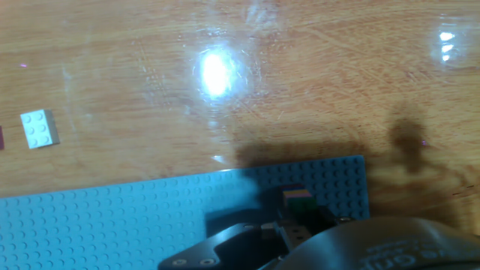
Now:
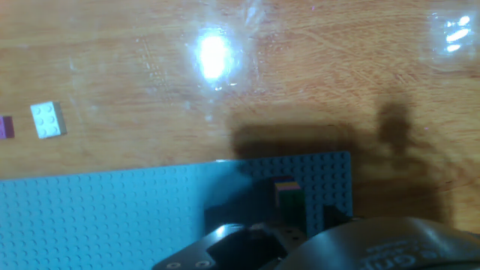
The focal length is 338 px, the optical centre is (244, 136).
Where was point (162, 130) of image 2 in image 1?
[160, 137]
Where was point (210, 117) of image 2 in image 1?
[210, 122]
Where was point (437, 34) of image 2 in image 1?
[448, 29]
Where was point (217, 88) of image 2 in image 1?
[217, 92]
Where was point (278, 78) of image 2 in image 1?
[282, 79]
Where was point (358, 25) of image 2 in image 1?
[365, 22]
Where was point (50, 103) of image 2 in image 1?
[41, 110]
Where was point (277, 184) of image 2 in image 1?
[285, 192]
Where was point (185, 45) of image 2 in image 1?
[183, 46]
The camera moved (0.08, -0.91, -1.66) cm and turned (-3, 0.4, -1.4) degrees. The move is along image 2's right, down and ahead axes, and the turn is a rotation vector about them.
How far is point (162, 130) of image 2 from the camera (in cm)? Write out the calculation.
In image 1: (160, 137)
Lens distortion: small
Corrected for the turn = (160, 137) rotated by (3, -0.4, 1.4) degrees = (158, 117)
Disparity in y = 117 - 130 = -13 px
Pixels from centre = 117 - 136 = -19 px
Depth = (focal length * move down - pixels from centre * move ahead) / disparity = (338 * (-0.91) - (-19) * (-1.66)) / (-13) = (-307.58 - 31.54) / (-13) = -339.12 / (-13) = 26.1 cm
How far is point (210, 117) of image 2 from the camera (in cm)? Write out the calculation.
In image 1: (210, 122)
Lens distortion: small
Corrected for the turn = (210, 122) rotated by (3, -0.4, 1.4) degrees = (208, 103)
Disparity in y = 103 - 117 = -14 px
Pixels from centre = 103 - 136 = -33 px
Depth = (focal length * move down - pixels from centre * move ahead) / disparity = (338 * (-0.91) - (-33) * (-1.66)) / (-14) = (-307.58 - 54.78) / (-14) = -362.36 / (-14) = 25.9 cm
